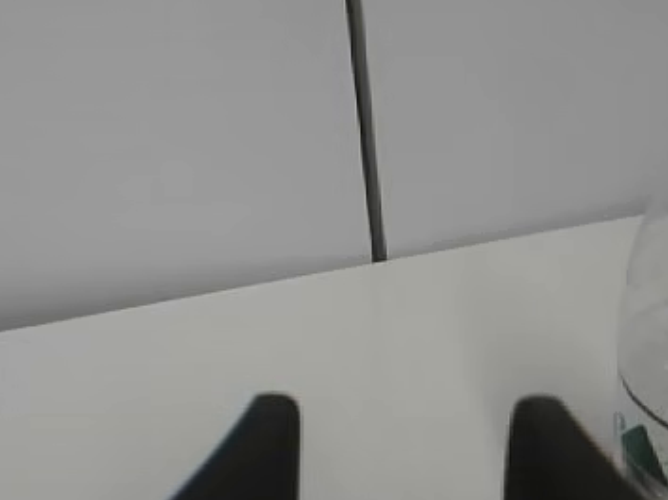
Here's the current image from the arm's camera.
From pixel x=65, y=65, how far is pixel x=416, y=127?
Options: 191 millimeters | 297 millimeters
191 millimeters
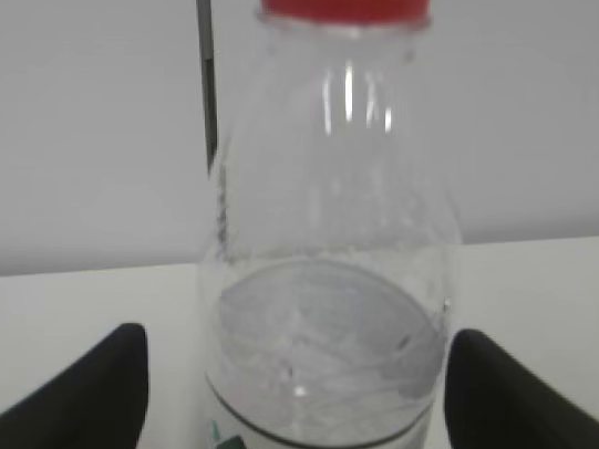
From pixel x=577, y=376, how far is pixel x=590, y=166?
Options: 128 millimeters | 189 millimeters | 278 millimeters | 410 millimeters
189 millimeters
